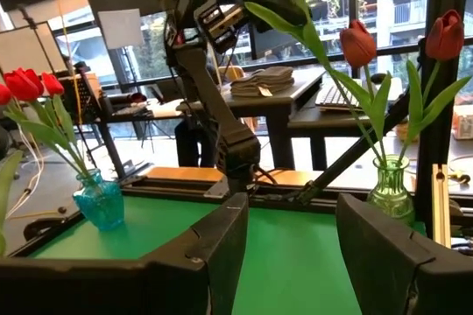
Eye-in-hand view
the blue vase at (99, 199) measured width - 8.9 centimetres.
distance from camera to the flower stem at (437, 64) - 32.3 centimetres.
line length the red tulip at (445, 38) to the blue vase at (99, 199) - 63.7 centimetres.
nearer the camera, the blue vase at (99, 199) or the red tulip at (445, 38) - The red tulip.
